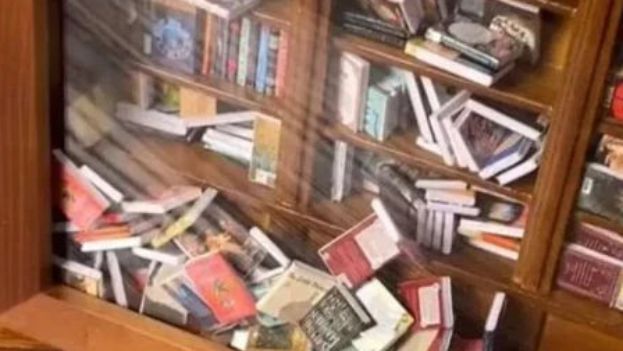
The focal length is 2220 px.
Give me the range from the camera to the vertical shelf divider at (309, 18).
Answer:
0.412 metres
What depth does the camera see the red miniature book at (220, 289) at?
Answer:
0.440 metres
